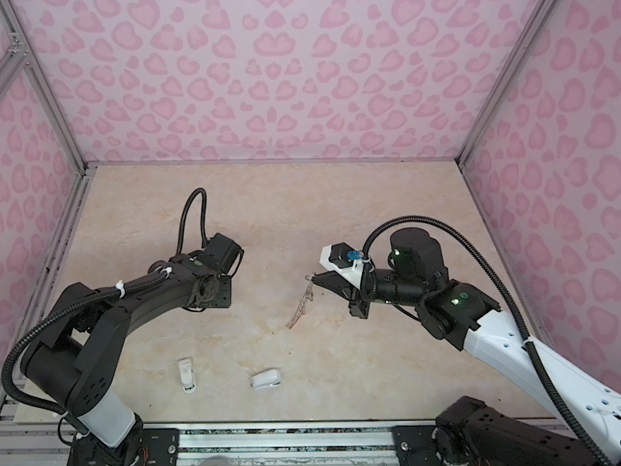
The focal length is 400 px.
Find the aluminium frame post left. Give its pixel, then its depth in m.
(79, 150), 1.213 m
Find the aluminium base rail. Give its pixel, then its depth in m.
(263, 445), 0.763 m
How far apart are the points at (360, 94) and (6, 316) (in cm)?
103.4
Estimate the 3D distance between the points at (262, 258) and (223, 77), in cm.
47.9
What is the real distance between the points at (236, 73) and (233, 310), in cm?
59.3
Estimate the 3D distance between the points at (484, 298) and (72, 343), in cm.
54.9
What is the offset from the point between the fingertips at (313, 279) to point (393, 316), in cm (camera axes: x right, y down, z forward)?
12.9, 5.2, -5.3
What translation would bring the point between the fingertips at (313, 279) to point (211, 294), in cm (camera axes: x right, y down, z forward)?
-18.5, 1.9, -3.2
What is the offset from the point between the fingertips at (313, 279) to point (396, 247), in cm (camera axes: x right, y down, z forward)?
10.4, -7.8, -14.0
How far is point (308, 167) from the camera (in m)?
1.213
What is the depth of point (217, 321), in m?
0.915
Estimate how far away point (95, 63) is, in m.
1.003
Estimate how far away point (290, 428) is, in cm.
78.1
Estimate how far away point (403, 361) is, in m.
0.856
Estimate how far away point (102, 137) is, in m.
1.187
